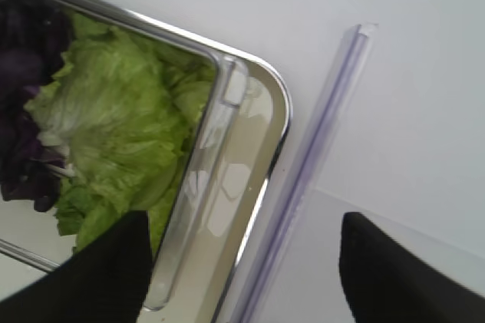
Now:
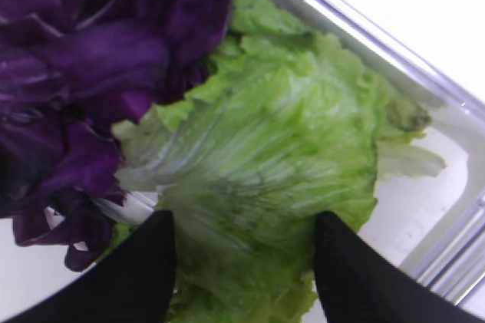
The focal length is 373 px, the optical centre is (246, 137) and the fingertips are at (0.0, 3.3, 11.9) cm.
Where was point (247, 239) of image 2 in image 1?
[115, 160]
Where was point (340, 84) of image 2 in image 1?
[134, 52]
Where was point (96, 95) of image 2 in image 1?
[12, 92]
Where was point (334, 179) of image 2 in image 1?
[151, 109]
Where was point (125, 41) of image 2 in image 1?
[18, 59]
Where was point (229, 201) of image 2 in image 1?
[98, 137]
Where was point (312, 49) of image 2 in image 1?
[114, 38]
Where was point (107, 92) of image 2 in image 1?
[16, 88]
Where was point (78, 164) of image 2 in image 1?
[27, 142]
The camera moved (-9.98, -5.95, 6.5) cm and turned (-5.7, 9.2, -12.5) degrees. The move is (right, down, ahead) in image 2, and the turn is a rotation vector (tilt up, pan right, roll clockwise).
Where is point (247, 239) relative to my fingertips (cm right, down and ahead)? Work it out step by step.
Match in image 1: (115, 160)
Lens distortion: small
With the camera's turn undone = (115, 160) rotated by (5.7, -9.2, 12.5) degrees = (45, 85)
Disparity in x = 45 - 247 = -202 px
Pixels from centre = 45 - 246 = -201 px
Depth = (focal length × move right - pixels from centre × move ahead) / disparity = (373 × (-9.98) - (-201) × 6.5) / (-202) = (-3722.54 - (-1306.5)) / (-202) = -2416.04 / (-202) = 12.0 cm
Right of the camera = (x - centre x) × depth / focal length = (247 - 246) × 12.0 / 373 = 0.0 cm
Down from the camera = (y - centre y) × depth / focal length = (239 - 137) × 12.0 / 373 = 3.3 cm
From the fingertips = (right, down, depth) - fingertips = (0.0, 3.3, 12.0) - (0.0, 3.3, 11.9) = (0.0, 0.0, 0.1) cm
Is that point where the fingertips would close? yes
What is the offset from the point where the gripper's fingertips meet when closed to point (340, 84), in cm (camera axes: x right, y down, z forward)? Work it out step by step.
Match in image 1: (134, 52)
Lens distortion: small
With the camera's turn undone = (134, 52) rotated by (5.7, -9.2, 12.5) degrees = (88, -26)
Disparity in x = 88 - 340 = -252 px
Pixels from centre = 88 - 246 = -158 px
Depth = (focal length × move right - pixels from centre × move ahead) / disparity = (373 × (-9.98) - (-158) × 6.5) / (-252) = (-3722.54 - (-1027)) / (-252) = -2695.54 / (-252) = 10.7 cm
Right of the camera = (x - centre x) × depth / focal length = (340 - 246) × 10.7 / 373 = 2.7 cm
Down from the camera = (y - centre y) × depth / focal length = (84 - 137) × 10.7 / 373 = -1.5 cm
From the fingertips = (right, down, depth) - fingertips = (2.7, -1.5, 10.7) - (0.0, 3.3, 11.9) = (2.7, -4.8, -1.2) cm
Is that point where the fingertips would close? no
